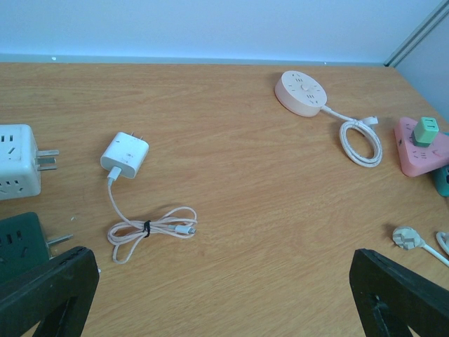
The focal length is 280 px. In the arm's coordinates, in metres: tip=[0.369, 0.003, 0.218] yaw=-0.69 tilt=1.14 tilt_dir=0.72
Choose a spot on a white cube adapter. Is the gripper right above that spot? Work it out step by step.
White cube adapter: pixel (15, 161)
Where the gripper would land: (150, 333)
Offset right in the picture ≈ -0.147 m
Offset up in the picture ≈ 0.117 m
Picture right, in the arm's axes = (cos(yaw), sin(yaw)) = (cos(-0.69), sin(-0.69)) = (0.771, -0.637)
Picture up, in the arm's axes = (-sin(yaw), cos(yaw)) = (0.637, 0.771)
Move = offset right · picture right + offset up · picture up = -0.147 · (0.771, -0.637) + 0.117 · (0.637, 0.771) = (-0.039, 0.184) m
Goal = tip + move = (0.369, 0.003) + (-0.039, 0.184) = (0.330, 0.187) m
Length of the move = √((-0.039)² + 0.184²) = 0.188 m
Lined up (within 0.02 m)? 0.188 ≥ 0.02, so no
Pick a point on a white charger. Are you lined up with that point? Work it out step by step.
White charger: pixel (125, 154)
Where the gripper would land: (150, 333)
Offset right in the picture ≈ -0.063 m
Offset up in the picture ≈ 0.172 m
Picture right, in the arm's axes = (cos(yaw), sin(yaw)) = (cos(-0.69), sin(-0.69)) = (0.771, -0.637)
Picture up, in the arm's axes = (-sin(yaw), cos(yaw)) = (0.637, 0.771)
Move = offset right · picture right + offset up · picture up = -0.063 · (0.771, -0.637) + 0.172 · (0.637, 0.771) = (0.061, 0.173) m
Goal = tip + move = (0.369, 0.003) + (0.061, 0.173) = (0.430, 0.176) m
Length of the move = √(0.061² + 0.173²) = 0.183 m
Lined up (within 0.02 m)? 0.183 ≥ 0.02, so no
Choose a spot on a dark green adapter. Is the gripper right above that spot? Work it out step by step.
Dark green adapter: pixel (24, 243)
Where the gripper would land: (150, 333)
Offset right in the picture ≈ -0.112 m
Offset up in the picture ≈ 0.048 m
Picture right, in the arm's axes = (cos(yaw), sin(yaw)) = (cos(-0.69), sin(-0.69)) = (0.771, -0.637)
Picture up, in the arm's axes = (-sin(yaw), cos(yaw)) = (0.637, 0.771)
Move = offset right · picture right + offset up · picture up = -0.112 · (0.771, -0.637) + 0.048 · (0.637, 0.771) = (-0.056, 0.108) m
Goal = tip + move = (0.369, 0.003) + (-0.056, 0.108) = (0.313, 0.111) m
Length of the move = √((-0.056)² + 0.108²) = 0.122 m
Lined up (within 0.02 m)? 0.122 ≥ 0.02, so no
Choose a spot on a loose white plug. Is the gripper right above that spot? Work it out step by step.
Loose white plug: pixel (406, 236)
Where the gripper would land: (150, 333)
Offset right in the picture ≈ 0.348 m
Offset up in the picture ≈ 0.138 m
Picture right, in the arm's axes = (cos(yaw), sin(yaw)) = (cos(-0.69), sin(-0.69)) = (0.771, -0.637)
Picture up, in the arm's axes = (-sin(yaw), cos(yaw)) = (0.637, 0.771)
Move = offset right · picture right + offset up · picture up = 0.348 · (0.771, -0.637) + 0.138 · (0.637, 0.771) = (0.356, -0.115) m
Goal = tip + move = (0.369, 0.003) + (0.356, -0.115) = (0.725, -0.112) m
Length of the move = √(0.356² + (-0.115)²) = 0.374 m
Lined up (within 0.02 m)? 0.374 ≥ 0.02, so no
